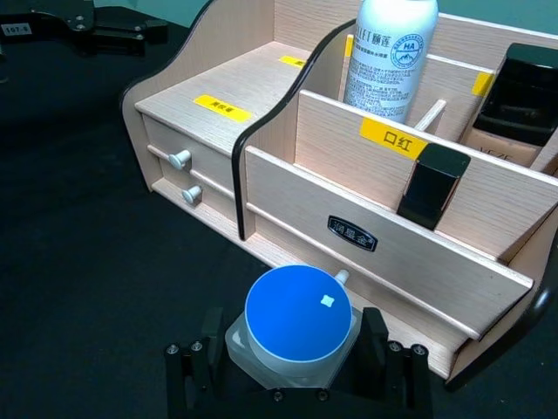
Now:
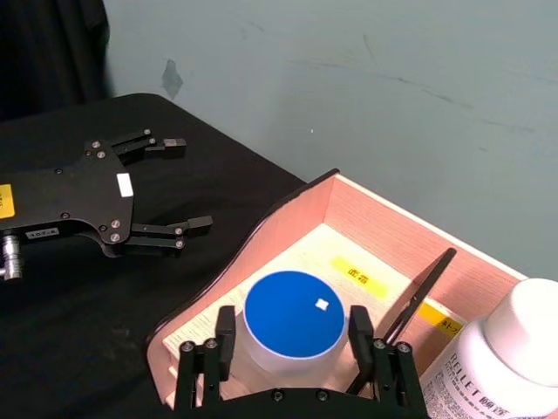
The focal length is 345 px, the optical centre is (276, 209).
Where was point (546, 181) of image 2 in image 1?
out of view
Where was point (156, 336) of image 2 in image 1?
[127, 96]
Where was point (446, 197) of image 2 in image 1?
hidden
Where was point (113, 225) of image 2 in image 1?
[78, 18]
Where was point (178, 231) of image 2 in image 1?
[137, 28]
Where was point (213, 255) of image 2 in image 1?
hidden
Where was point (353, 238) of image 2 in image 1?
[300, 44]
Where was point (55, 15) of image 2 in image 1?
out of view
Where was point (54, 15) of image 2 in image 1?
out of view
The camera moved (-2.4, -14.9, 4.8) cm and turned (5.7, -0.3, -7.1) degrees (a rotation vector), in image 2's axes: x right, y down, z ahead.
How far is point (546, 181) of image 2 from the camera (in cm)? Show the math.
In image 1: out of view, so can't triangulate
Depth by eye ~ 31.3 cm
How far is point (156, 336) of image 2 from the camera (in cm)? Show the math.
In image 1: (127, 96)
Lens distortion: small
Without the rotation = (127, 96) rotated by (-5.7, 0.3, 7.1) degrees = (146, 116)
Parallax in y = 116 - 336 = -220 px
Pixels from centre = 116 - 209 = -93 px
Depth = (focal length * move down - pixels from centre * move ahead) / parallax = (345 * (-14.9) - (-93) * 4.8) / (-220) = (-5140.5 - (-446.4)) / (-220) = -4694.1 / (-220) = 21.3 cm
